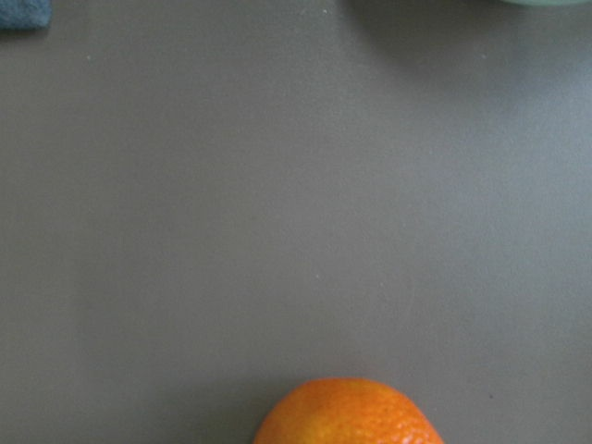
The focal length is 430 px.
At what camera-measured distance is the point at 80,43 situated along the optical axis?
0.183 metres

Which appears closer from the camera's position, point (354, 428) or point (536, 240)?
point (354, 428)

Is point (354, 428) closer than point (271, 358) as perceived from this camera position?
Yes

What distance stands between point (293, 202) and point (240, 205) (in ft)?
0.075

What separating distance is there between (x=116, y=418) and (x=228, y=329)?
0.184 feet

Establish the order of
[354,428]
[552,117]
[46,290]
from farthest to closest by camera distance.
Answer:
[552,117] → [46,290] → [354,428]

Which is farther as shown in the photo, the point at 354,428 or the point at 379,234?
the point at 379,234

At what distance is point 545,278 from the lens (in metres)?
0.187

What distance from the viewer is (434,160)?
0.619 feet

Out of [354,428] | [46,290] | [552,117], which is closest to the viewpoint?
[354,428]

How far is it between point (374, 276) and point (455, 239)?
0.129 feet

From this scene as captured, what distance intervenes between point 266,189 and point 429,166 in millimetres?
72

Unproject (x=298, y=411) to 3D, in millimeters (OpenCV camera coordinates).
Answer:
(0, 60, 135)

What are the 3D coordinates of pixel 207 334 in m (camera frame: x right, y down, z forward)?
(-0.037, 0.047, 0.175)

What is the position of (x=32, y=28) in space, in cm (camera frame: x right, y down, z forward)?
(-11.1, -8.1, 17.9)

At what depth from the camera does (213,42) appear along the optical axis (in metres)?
0.187

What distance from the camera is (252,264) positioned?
0.589 ft

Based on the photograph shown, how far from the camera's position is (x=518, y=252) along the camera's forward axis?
0.187 m

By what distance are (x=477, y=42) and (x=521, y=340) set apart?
13.5cm

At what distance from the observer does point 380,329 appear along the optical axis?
18.0 centimetres

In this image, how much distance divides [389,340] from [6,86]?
19.4cm

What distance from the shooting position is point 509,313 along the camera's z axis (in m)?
0.185

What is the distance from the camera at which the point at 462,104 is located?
192 mm
